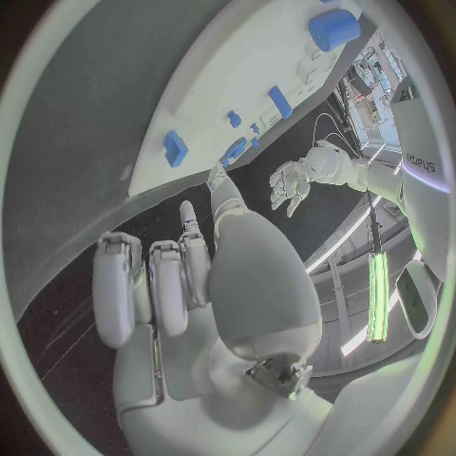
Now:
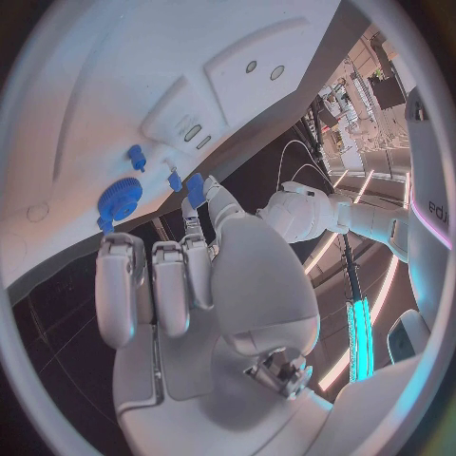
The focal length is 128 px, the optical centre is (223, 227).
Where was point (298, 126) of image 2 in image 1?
[329, 100]
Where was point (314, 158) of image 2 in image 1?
[342, 128]
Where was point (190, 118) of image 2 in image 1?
[273, 113]
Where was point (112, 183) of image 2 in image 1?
[235, 138]
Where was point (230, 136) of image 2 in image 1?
[282, 116]
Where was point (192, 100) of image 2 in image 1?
[276, 107]
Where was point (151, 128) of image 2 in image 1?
[262, 117]
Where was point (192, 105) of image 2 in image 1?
[275, 108]
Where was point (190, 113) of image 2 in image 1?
[274, 111]
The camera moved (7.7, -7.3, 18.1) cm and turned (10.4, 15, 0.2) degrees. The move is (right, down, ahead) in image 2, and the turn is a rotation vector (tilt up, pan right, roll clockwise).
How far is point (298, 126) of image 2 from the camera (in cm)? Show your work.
Same point in image 1: (329, 100)
Lens distortion: too large to triangulate
Depth ≈ 58.5 cm
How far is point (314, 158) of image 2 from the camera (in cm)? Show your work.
Same point in image 1: (342, 128)
Lens distortion: too large to triangulate
Depth ≈ 56.4 cm
